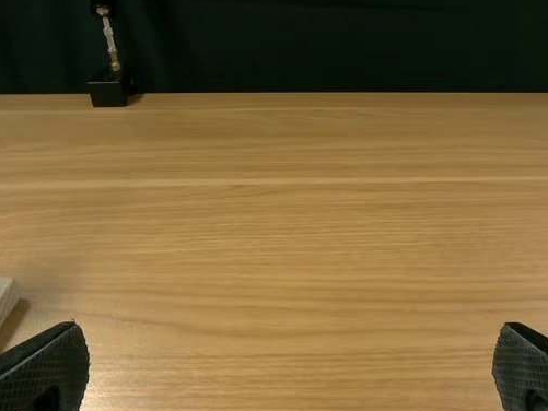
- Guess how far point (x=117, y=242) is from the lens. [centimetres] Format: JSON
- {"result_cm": 35.1}
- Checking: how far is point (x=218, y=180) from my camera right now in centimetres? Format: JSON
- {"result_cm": 42.0}
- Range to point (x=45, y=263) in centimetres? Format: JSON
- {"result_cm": 33.1}
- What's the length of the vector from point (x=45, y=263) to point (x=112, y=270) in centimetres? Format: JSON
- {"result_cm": 5.4}
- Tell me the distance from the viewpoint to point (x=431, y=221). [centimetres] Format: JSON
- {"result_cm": 36.4}
